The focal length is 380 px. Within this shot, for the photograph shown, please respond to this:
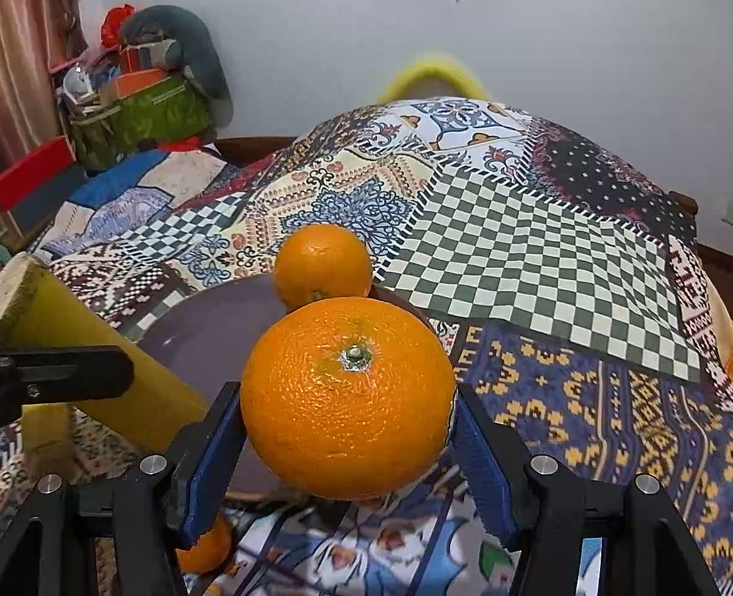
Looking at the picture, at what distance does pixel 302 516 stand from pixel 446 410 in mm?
99

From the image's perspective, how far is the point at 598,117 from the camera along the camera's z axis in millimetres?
976

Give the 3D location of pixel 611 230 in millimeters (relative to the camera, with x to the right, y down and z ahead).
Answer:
(247, -67, 316)

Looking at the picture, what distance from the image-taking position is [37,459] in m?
0.136

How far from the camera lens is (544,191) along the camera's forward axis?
0.360 meters

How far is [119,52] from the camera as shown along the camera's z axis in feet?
3.622

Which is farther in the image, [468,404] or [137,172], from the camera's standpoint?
[137,172]

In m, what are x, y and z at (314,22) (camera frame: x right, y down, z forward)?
(-0.168, -0.983, 1.079)

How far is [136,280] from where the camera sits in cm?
26.6

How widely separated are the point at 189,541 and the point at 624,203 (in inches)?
18.24

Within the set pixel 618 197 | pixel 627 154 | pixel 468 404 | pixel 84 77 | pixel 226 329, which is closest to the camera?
pixel 468 404

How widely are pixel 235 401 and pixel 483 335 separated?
0.175 meters

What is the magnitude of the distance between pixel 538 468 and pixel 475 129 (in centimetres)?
42.5

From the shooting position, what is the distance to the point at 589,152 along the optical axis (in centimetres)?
38.4

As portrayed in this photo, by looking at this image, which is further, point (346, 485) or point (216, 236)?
point (216, 236)

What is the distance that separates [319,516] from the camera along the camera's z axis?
14.7cm

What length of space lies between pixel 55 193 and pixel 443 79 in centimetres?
125.8

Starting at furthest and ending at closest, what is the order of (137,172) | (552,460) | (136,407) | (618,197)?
(137,172) → (618,197) → (136,407) → (552,460)

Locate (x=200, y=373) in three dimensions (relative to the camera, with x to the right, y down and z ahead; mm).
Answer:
(-102, 46, 213)

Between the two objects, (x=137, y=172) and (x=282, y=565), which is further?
(x=137, y=172)

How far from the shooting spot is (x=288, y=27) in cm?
111.4

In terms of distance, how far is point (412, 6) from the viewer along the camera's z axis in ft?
3.115

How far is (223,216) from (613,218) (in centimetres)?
40.8
